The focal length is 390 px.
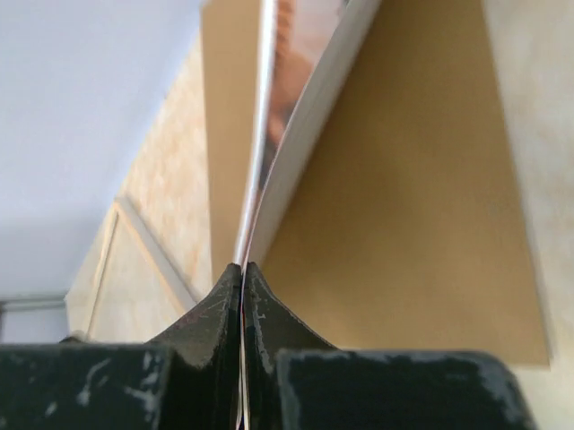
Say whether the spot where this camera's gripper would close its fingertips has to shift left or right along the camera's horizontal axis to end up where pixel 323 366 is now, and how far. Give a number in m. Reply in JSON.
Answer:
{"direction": "right", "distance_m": 0.020}

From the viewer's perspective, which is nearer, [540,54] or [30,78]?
[540,54]

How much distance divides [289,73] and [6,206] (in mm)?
586

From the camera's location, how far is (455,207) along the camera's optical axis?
24.5 cm

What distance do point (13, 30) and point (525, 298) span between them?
571 millimetres

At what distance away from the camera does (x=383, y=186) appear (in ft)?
0.92

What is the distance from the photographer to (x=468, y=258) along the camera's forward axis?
0.24 m

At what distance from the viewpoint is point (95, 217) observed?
75.4 cm

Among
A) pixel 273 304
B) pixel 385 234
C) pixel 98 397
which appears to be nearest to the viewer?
pixel 98 397

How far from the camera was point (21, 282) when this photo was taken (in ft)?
2.73

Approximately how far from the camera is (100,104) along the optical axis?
22.09 inches

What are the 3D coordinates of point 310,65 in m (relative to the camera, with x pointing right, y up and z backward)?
(0.020, 0.127, -0.333)

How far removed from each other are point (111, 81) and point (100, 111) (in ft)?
0.18

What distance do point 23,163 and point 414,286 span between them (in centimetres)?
61.8

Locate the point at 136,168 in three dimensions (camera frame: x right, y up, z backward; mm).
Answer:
(-243, 75, -608)

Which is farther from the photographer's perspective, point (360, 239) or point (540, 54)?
point (360, 239)

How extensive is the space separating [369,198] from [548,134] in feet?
0.36

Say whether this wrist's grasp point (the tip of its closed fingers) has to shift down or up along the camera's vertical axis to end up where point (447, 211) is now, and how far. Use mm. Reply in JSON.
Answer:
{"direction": "up", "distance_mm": 23}

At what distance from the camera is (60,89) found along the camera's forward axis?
516 millimetres

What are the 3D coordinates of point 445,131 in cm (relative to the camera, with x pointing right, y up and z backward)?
(9.9, 5.3, -25.3)

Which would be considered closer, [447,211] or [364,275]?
[447,211]

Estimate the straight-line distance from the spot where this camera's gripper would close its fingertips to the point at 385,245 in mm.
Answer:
154

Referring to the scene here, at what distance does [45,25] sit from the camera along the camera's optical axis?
1.464ft

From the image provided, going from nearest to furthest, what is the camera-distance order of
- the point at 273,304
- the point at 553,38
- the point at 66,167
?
the point at 273,304, the point at 553,38, the point at 66,167

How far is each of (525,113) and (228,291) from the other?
0.20 metres

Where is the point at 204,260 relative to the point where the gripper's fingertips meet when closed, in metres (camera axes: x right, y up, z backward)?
(-0.080, -0.031, -0.297)

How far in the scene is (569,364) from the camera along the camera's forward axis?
0.658 ft
